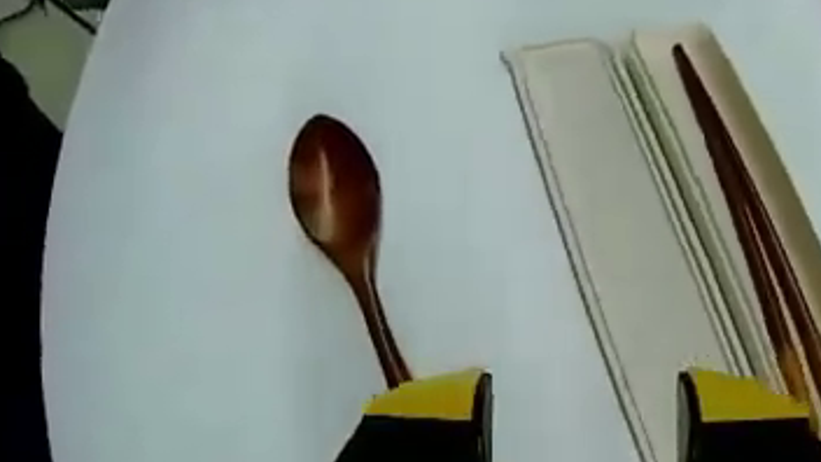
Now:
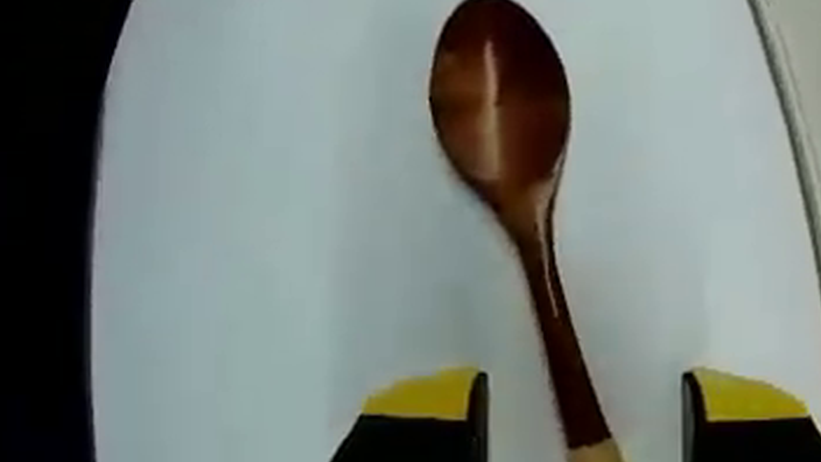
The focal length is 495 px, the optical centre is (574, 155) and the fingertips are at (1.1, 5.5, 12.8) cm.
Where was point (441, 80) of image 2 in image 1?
[294, 181]
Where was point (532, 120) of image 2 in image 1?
[355, 203]
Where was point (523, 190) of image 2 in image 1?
[353, 250]
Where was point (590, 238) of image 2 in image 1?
[402, 280]
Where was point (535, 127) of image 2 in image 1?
[357, 208]
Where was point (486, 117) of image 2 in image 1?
[324, 204]
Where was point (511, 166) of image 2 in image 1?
[344, 235]
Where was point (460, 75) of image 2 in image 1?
[305, 177]
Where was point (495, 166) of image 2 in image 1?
[333, 235]
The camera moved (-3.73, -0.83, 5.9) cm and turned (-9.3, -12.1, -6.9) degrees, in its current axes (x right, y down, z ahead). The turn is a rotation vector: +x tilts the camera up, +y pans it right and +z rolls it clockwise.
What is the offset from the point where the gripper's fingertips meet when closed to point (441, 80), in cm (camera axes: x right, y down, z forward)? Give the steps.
Match in image 1: (294, 181)
Lens distortion: too large to triangulate
Depth ~ 14.1 cm
Right of the camera = (x - centre x) * depth / focal length = (441 - 574) * 14.1 / 495 = -3.8 cm
Down from the camera = (y - centre y) * depth / focal length = (80 - 155) * 14.1 / 495 = -2.1 cm
Offset = (right, down, depth) - fingertips = (-3.8, -2.1, 14.1) - (1.1, 5.5, 12.8) = (-4.9, -7.6, 1.3) cm
Would closing now pinch that exact spot? no
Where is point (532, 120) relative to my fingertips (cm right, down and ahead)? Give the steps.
Match in image 1: (355, 203)
Lens distortion: too large to triangulate
Depth ~ 13.8 cm
Right of the camera = (x - centre x) * depth / focal length = (532 - 574) * 13.8 / 495 = -1.2 cm
Down from the camera = (y - centre y) * depth / focal length = (120 - 155) * 13.8 / 495 = -1.0 cm
Offset = (right, down, depth) - fingertips = (-1.2, -1.0, 13.8) - (1.1, 5.5, 12.8) = (-2.3, -6.5, 1.0) cm
Would closing now pinch that exact spot? no
